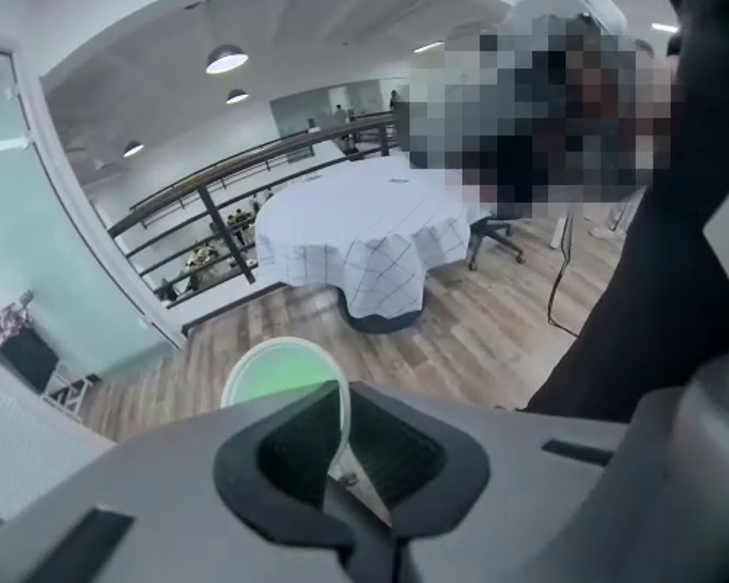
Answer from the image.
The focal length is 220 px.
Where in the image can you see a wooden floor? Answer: 492,331
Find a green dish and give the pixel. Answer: 276,378
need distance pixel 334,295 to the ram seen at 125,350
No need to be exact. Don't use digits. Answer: not visible
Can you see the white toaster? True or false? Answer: false
